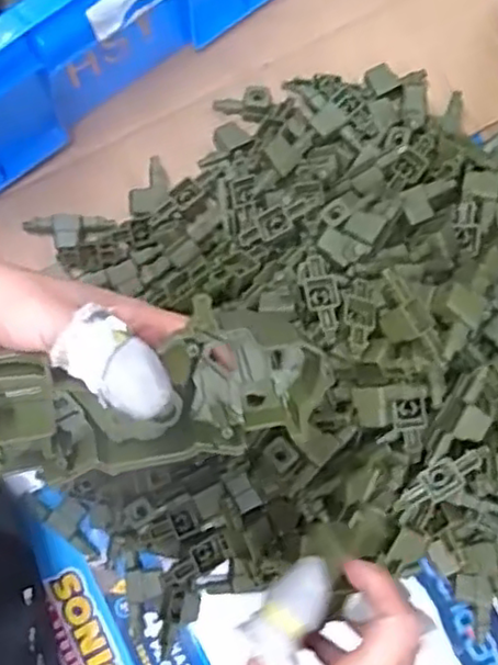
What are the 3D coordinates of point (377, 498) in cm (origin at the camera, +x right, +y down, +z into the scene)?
(8.4, 10.8, 46.2)

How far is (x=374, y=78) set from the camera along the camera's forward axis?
55.3cm

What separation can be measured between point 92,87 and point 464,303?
32.4 centimetres

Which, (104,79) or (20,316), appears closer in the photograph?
(20,316)

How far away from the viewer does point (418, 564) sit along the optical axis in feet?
1.631

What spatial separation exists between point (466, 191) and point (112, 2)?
271mm

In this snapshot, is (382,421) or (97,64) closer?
(382,421)

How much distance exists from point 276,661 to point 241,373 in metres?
0.122

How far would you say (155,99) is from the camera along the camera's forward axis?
1.868ft

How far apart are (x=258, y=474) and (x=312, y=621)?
166 millimetres

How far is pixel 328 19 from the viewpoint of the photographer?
1.918ft

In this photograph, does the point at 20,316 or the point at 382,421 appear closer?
the point at 20,316

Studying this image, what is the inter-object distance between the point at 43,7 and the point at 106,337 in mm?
243

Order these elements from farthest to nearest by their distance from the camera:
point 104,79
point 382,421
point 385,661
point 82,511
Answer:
1. point 104,79
2. point 82,511
3. point 382,421
4. point 385,661

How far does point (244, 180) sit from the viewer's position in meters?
0.532

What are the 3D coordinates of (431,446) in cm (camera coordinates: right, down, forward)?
(11.3, 7.0, 44.2)

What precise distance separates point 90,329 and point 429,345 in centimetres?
23.7

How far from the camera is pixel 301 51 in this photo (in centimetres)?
58.5

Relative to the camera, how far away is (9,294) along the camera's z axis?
297 mm

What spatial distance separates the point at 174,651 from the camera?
1.607 feet

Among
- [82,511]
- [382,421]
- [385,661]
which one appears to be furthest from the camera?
[82,511]

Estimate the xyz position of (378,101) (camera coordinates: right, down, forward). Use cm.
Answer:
(10.1, -17.9, 54.8)

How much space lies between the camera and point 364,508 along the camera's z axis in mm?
460
